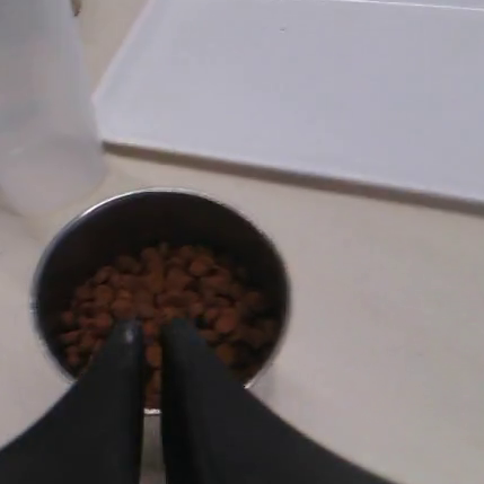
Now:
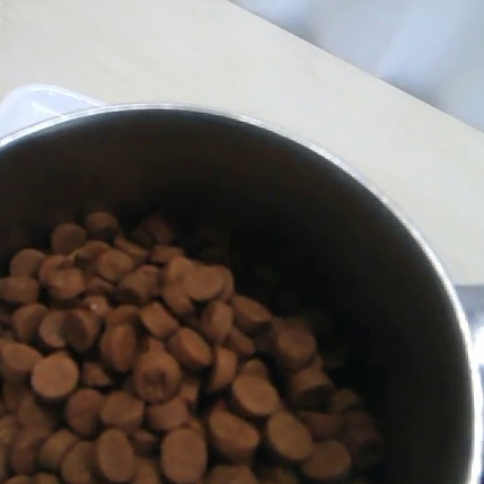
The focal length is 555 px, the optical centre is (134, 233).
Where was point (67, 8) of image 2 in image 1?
out of view
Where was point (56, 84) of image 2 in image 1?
out of view
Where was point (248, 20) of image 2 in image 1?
out of view
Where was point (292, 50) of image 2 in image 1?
out of view
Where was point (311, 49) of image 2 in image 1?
out of view
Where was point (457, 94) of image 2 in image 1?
out of view
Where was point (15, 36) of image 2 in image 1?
out of view
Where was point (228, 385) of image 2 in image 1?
on the gripper
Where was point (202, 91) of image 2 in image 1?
out of view
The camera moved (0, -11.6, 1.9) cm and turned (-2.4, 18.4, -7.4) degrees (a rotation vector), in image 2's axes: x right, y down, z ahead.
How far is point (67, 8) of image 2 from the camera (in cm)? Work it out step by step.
Match in image 1: out of view, so can't triangulate
Depth ≈ 48.6 cm
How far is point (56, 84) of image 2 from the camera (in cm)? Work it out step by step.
Match in image 1: out of view, so can't triangulate
Depth ≈ 42.4 cm
